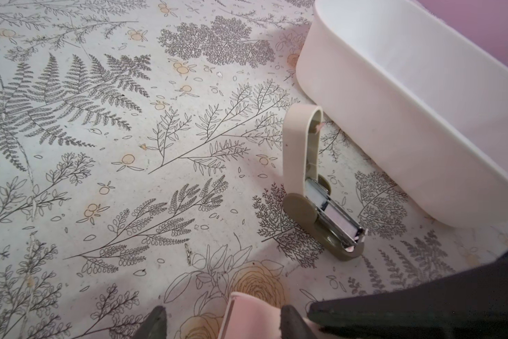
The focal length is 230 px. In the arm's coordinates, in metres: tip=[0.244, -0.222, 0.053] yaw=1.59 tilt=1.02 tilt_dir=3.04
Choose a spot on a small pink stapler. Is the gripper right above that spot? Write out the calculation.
Small pink stapler: at (250, 332)
Spot straight below the gripper: (208, 323)
Gap right in the image: about 0.016 m
Gap up in the image: about -0.005 m
Image right, in the arm's axes = (cos(yaw), sin(yaw)) = (cos(1.59), sin(1.59)) = (-0.019, 1.000)
Image up, in the arm's axes = (-sin(yaw), cos(yaw)) = (-1.000, -0.019)
Move = gap right * image right + gap up * image up = 0.016 * (-0.019, 1.000) + (-0.005) * (-1.000, -0.019) = (0.005, 0.016) m
New position = tip + move = (0.244, -0.222) + (0.005, 0.016) = (0.249, -0.206) m
Length of the move = sqrt(0.005^2 + 0.016^2) = 0.017 m
Lined up (within 0.02 m)? 0.017 < 0.02, so yes
